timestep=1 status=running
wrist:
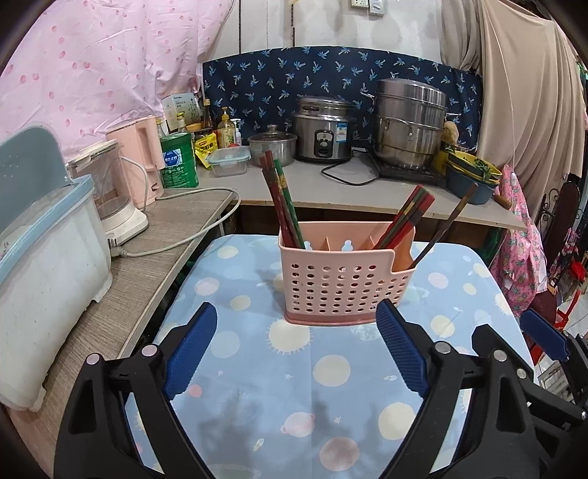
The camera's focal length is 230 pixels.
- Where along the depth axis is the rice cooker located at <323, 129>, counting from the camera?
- approximately 750 mm
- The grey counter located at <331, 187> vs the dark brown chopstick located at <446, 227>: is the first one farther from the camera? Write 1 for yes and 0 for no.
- 1
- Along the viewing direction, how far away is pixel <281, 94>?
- approximately 933 mm
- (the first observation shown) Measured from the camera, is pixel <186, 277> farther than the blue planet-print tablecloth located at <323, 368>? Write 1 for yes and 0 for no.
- 1
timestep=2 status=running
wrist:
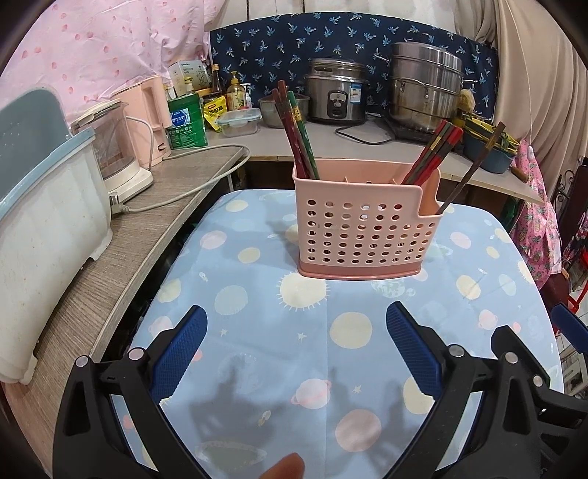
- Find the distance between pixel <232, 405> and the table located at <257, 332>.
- approximately 96 mm
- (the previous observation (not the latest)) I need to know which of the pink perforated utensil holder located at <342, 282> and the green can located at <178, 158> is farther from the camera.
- the green can
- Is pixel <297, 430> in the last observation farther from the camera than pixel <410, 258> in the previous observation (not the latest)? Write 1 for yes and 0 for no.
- 0
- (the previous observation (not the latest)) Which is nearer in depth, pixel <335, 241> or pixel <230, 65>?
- pixel <335, 241>
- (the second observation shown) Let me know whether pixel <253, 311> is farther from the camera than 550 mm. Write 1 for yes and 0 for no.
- 0
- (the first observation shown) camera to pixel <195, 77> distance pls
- approximately 843 mm
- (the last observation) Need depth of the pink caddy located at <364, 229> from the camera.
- approximately 248 mm
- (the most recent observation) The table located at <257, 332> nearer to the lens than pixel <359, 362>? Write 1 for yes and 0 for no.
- 0
